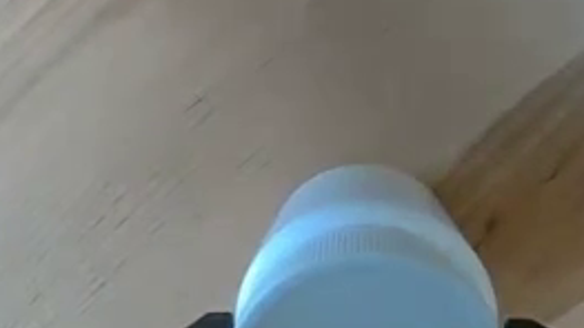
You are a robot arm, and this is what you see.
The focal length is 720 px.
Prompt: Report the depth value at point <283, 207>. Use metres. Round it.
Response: Around 0.15 m.

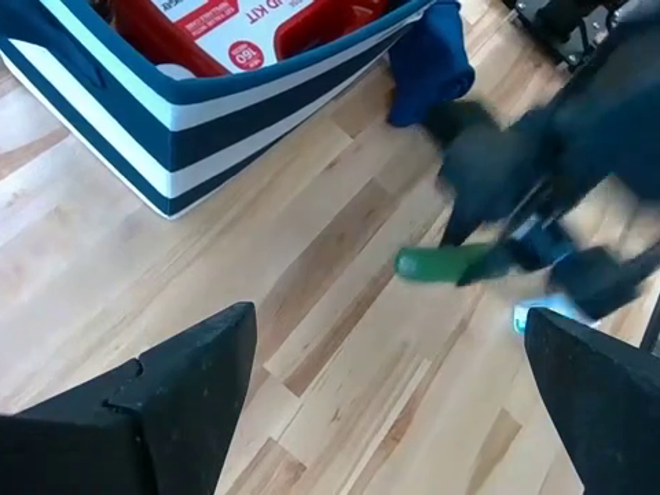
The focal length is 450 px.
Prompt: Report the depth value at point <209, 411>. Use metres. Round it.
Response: Around 0.08 m.

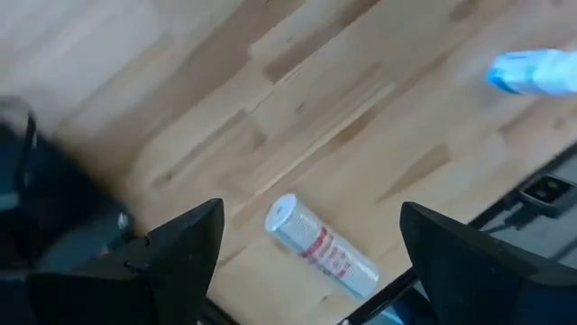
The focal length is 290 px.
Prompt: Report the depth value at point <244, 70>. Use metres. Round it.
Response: Around 0.30 m.

